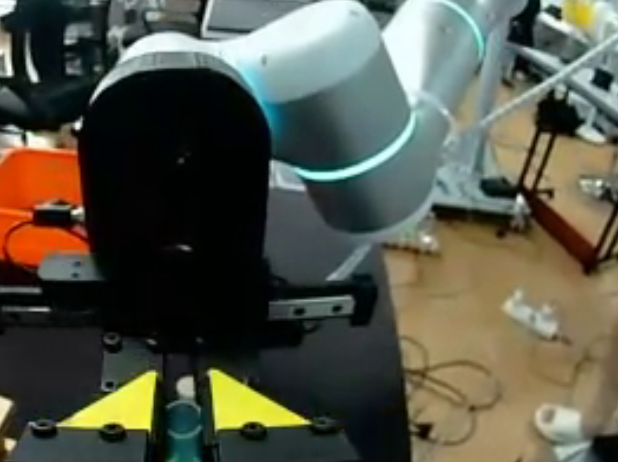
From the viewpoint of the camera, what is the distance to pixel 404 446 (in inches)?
17.42

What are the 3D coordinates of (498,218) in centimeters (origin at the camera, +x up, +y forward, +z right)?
(4.8, 239.9, 96.3)

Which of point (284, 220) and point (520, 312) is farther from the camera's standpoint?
point (520, 312)

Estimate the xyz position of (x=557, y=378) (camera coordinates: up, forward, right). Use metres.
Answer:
(-0.523, 1.585, 0.914)

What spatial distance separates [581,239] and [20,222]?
2.363m

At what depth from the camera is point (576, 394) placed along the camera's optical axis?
1.526 metres

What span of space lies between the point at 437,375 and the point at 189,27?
2.133m

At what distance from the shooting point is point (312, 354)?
0.521 meters

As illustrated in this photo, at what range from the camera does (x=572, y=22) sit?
4041 mm

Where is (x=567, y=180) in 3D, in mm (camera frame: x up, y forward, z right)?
(282, 2952, 1707)

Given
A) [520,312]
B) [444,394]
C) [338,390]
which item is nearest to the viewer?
[338,390]

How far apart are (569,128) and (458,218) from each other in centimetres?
203.4

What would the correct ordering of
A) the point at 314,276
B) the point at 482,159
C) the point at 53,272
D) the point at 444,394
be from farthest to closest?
1. the point at 482,159
2. the point at 444,394
3. the point at 314,276
4. the point at 53,272

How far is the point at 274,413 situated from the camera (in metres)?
0.096

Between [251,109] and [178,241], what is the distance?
5.4 centimetres

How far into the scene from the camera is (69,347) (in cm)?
45.8

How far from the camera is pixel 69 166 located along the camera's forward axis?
0.599 meters

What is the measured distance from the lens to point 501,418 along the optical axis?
142.4 centimetres

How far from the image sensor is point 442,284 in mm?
1915

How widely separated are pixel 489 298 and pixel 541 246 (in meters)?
0.582

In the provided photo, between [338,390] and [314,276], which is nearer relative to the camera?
[338,390]

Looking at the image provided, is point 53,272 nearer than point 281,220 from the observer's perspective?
Yes

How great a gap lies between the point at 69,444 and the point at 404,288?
183.3 cm
